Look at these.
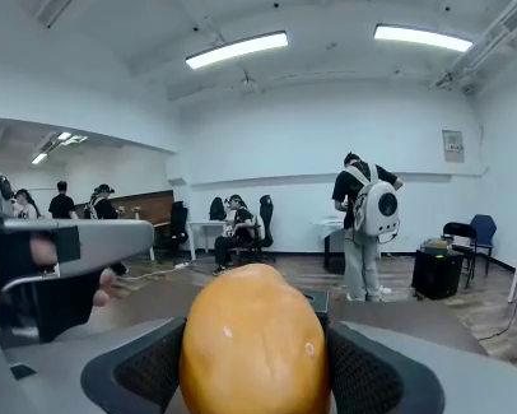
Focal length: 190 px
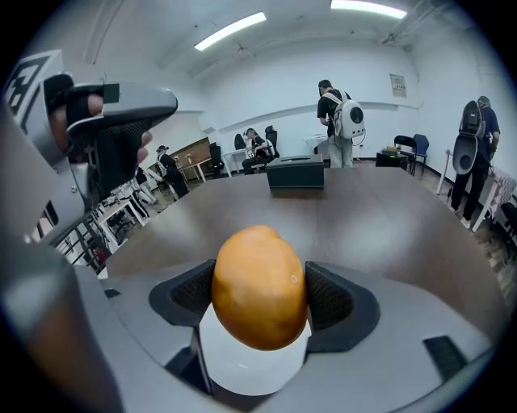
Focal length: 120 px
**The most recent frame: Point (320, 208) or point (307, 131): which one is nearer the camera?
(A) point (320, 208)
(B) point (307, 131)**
A

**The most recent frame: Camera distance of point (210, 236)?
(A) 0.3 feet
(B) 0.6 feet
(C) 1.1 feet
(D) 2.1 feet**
C

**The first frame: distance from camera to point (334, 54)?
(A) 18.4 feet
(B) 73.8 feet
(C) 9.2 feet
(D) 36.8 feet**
C

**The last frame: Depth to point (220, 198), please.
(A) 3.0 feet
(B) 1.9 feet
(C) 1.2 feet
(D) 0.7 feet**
B

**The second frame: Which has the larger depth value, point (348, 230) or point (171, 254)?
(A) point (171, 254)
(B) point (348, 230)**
A

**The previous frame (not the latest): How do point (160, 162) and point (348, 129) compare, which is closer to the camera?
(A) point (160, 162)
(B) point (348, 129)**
B

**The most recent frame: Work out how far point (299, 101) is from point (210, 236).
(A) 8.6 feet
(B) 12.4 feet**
B

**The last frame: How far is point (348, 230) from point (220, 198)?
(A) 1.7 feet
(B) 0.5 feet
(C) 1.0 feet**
A

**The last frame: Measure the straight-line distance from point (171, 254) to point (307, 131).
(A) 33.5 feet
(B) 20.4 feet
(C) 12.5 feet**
C

